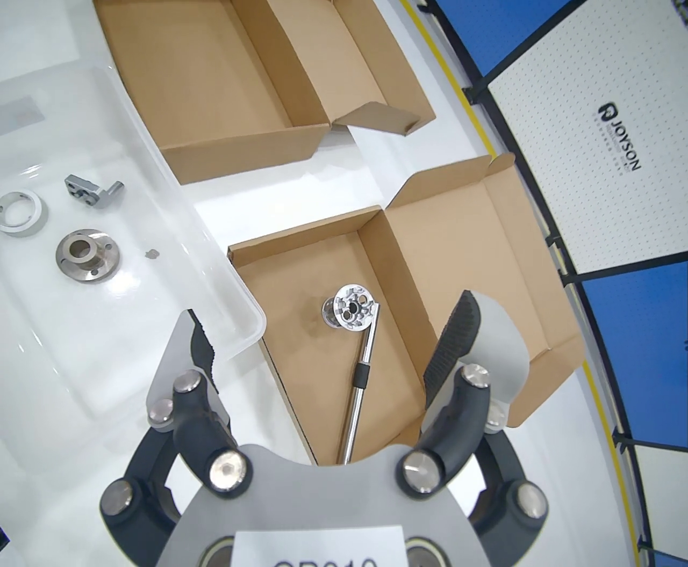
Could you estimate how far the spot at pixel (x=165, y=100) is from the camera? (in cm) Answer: Roughly 31.2 centimetres
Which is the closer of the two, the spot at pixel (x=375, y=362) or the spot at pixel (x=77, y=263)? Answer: The spot at pixel (x=77, y=263)
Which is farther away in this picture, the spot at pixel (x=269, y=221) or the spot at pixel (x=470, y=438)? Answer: The spot at pixel (x=269, y=221)
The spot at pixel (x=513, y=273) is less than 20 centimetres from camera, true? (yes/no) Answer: No
